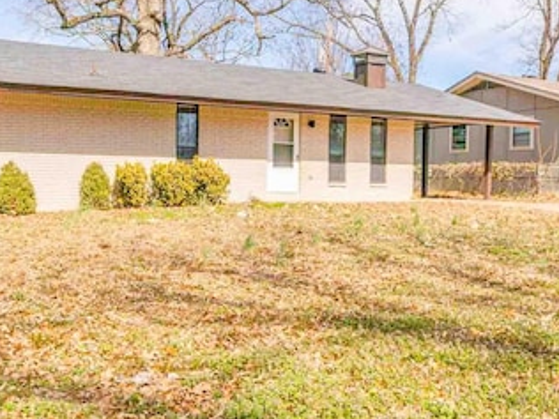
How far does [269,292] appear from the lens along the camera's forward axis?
592cm

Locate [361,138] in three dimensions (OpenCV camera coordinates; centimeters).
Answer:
(219, -190, 1698)

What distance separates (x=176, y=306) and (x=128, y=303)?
44cm

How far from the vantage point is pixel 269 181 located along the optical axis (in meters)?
15.7

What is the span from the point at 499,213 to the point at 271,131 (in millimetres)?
5853

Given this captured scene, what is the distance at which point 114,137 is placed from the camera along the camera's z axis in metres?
13.6

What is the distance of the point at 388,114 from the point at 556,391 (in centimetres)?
1308

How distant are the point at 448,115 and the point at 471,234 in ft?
27.8

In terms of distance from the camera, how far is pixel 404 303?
5.69 meters

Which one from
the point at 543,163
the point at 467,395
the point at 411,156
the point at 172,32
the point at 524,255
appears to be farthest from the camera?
the point at 172,32

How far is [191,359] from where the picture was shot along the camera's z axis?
419 cm

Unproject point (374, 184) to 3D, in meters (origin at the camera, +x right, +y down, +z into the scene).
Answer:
(2.55, -0.67, 17.18)

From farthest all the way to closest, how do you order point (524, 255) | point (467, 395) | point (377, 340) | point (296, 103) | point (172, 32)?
point (172, 32) → point (296, 103) → point (524, 255) → point (377, 340) → point (467, 395)

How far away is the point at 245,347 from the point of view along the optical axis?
4444 mm

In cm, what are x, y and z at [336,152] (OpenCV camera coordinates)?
(150, -149, 1662)

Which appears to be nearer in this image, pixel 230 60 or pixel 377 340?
pixel 377 340

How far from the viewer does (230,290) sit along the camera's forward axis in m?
5.96

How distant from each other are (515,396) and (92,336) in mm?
2903

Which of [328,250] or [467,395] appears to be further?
[328,250]

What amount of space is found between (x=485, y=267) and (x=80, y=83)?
9.02 m

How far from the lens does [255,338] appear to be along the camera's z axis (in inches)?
183

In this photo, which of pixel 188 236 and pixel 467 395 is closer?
pixel 467 395

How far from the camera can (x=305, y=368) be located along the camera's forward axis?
4072 millimetres
